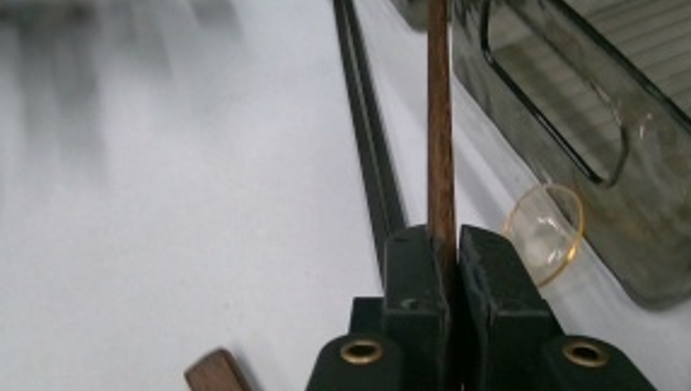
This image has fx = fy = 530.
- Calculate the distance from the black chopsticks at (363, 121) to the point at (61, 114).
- about 16.2 cm
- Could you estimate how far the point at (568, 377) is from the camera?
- about 6.0 cm
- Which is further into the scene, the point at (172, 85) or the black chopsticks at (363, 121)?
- the point at (172, 85)
